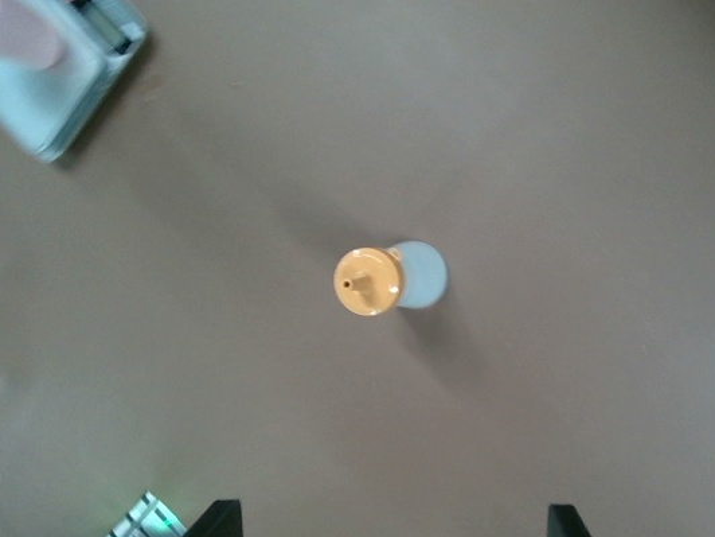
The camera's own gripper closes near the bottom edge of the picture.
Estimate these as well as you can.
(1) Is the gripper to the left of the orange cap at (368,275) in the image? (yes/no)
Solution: no
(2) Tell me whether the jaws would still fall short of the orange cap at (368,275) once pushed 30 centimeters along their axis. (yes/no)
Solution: no
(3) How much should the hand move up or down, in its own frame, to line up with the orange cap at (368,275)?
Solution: 7.0 centimeters up
